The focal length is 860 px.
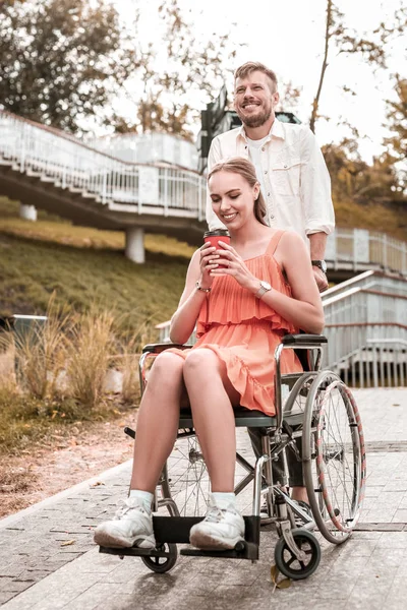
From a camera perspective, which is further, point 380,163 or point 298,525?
point 380,163

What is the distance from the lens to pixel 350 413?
367 centimetres

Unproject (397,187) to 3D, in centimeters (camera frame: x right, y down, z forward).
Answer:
(941, -571, 4153)

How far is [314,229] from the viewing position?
4176 mm

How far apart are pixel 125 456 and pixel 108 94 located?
32.8 metres

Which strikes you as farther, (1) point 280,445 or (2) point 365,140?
(2) point 365,140

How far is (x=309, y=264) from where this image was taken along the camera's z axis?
3572mm

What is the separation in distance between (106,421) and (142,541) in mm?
5498

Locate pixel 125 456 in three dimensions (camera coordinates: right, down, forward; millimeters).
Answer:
(-612, 1195, 6719)

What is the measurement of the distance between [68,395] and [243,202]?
5544 millimetres

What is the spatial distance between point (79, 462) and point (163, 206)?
18645 millimetres

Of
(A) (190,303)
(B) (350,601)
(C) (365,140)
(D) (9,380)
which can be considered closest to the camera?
(B) (350,601)

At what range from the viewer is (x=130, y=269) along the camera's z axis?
22797 mm

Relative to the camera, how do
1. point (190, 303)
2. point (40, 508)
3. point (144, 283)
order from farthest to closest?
point (144, 283) > point (40, 508) > point (190, 303)

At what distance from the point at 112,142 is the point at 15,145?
27.1ft

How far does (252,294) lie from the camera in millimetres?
3479

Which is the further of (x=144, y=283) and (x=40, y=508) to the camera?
(x=144, y=283)

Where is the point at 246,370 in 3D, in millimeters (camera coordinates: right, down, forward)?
(160, 243, 3160)

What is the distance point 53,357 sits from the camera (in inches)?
349

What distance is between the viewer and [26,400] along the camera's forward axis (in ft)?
27.9

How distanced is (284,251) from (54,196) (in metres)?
20.8

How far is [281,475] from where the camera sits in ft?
11.5

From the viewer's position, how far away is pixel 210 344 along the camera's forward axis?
3.27 metres
